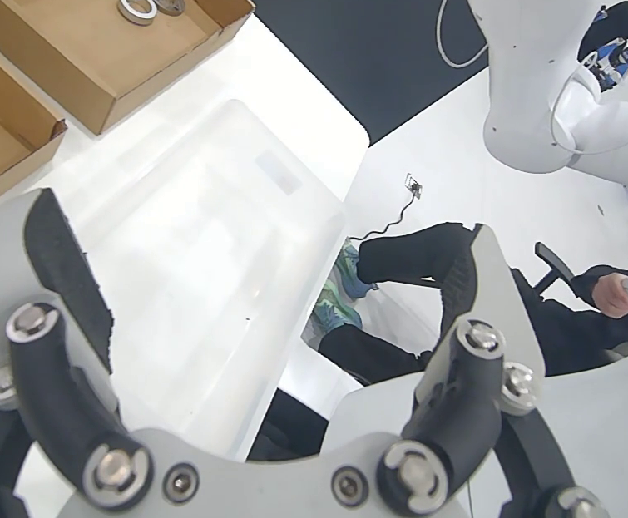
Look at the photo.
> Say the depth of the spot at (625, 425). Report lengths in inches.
Somewhere near 13.0 in.
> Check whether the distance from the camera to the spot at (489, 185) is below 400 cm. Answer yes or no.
Yes.
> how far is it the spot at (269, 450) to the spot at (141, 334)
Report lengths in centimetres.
approx 59.9 cm
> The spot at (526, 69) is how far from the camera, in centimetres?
Estimated at 38.5 cm.
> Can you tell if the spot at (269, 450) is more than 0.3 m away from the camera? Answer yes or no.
Yes.
